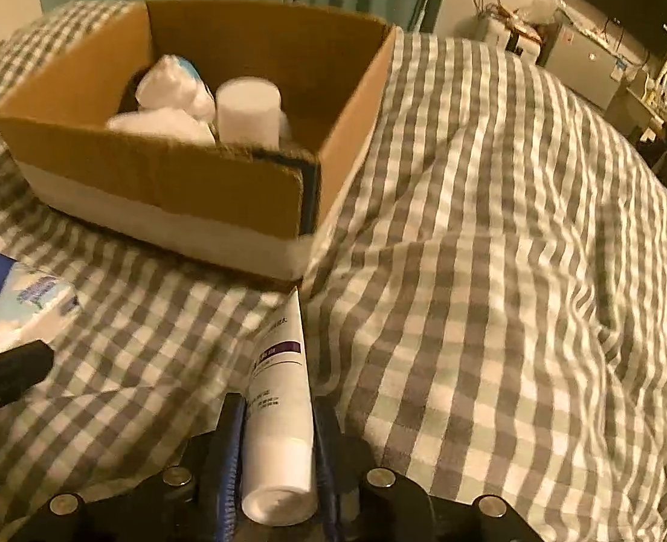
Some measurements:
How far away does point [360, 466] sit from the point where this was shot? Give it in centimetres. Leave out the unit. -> 8.0
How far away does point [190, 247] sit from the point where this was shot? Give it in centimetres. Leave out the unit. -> 20.4
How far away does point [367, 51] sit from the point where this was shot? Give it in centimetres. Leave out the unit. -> 25.8
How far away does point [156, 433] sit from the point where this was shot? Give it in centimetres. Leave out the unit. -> 15.5
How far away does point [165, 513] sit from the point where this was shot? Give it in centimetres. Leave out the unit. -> 5.5
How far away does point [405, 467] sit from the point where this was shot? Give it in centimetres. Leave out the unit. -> 10.8
